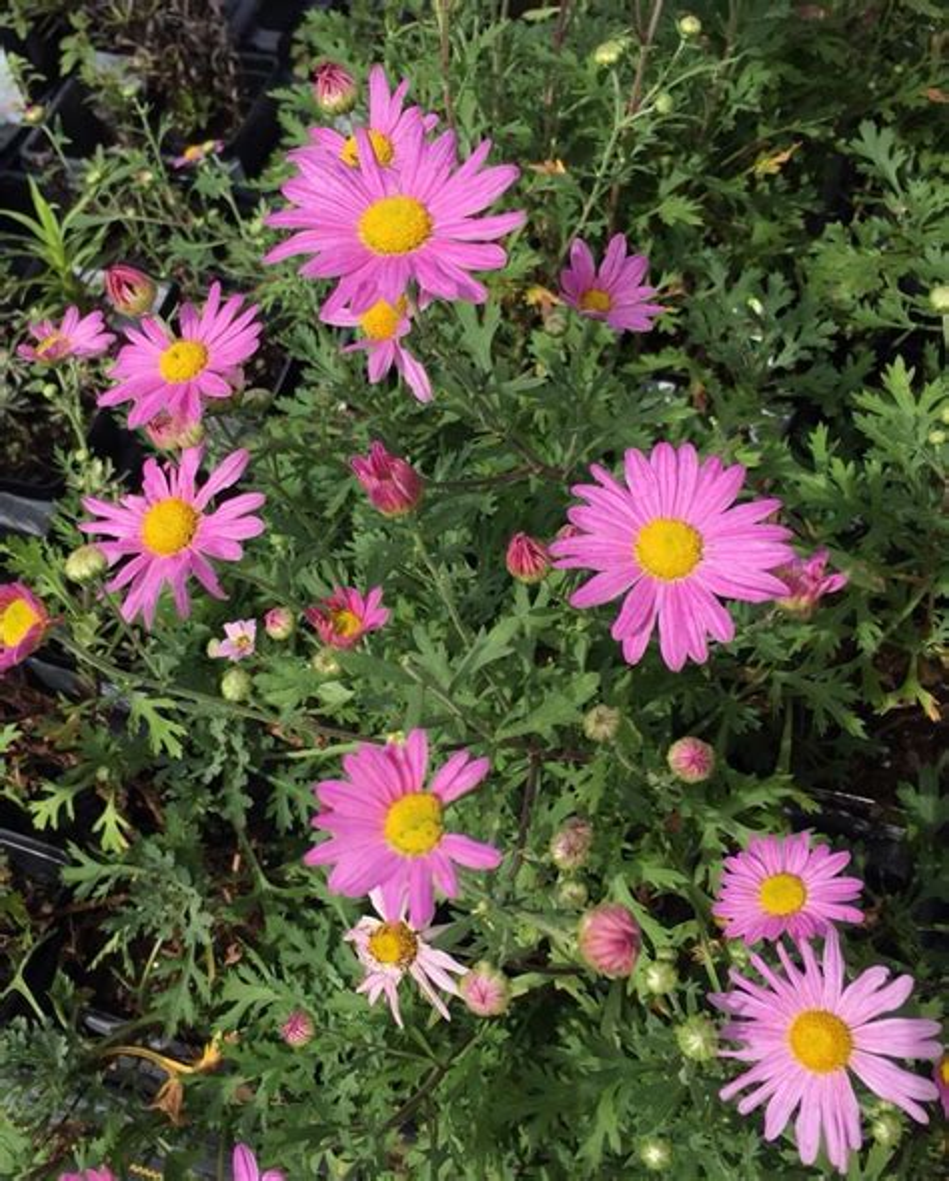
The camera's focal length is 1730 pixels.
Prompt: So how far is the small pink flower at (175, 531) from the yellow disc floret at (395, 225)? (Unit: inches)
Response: 3.6

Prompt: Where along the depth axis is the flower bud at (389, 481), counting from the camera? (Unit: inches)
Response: 15.4

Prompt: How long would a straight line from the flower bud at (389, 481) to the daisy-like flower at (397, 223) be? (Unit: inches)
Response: 2.3

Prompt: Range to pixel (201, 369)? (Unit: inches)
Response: 16.8

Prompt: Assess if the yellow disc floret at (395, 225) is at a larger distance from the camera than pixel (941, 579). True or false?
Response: False

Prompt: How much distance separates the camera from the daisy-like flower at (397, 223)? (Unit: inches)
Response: 15.1

